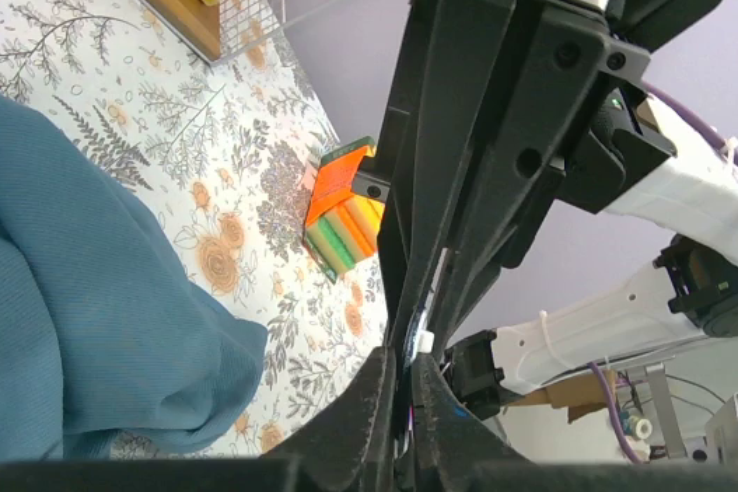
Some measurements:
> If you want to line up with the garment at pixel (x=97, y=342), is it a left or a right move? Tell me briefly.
The answer is left.
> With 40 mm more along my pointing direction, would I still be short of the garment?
Yes
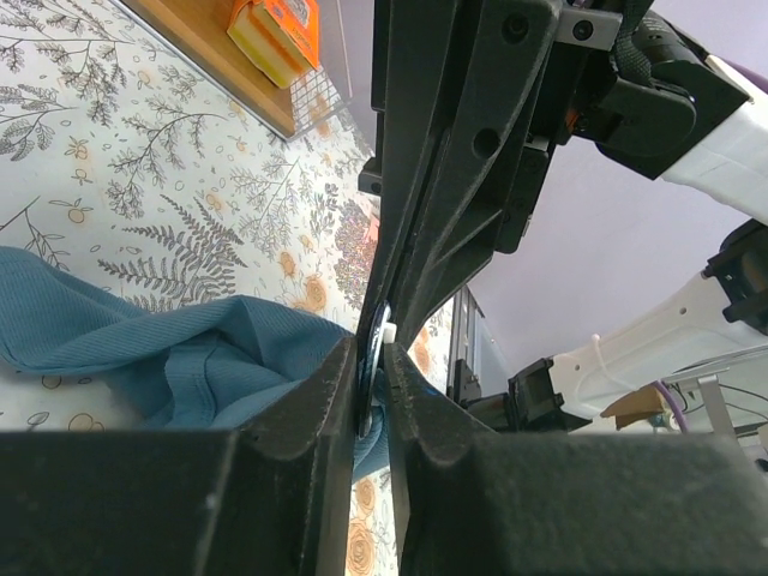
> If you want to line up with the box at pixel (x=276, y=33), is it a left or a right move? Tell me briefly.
The answer is left.
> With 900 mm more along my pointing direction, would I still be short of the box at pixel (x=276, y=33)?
No
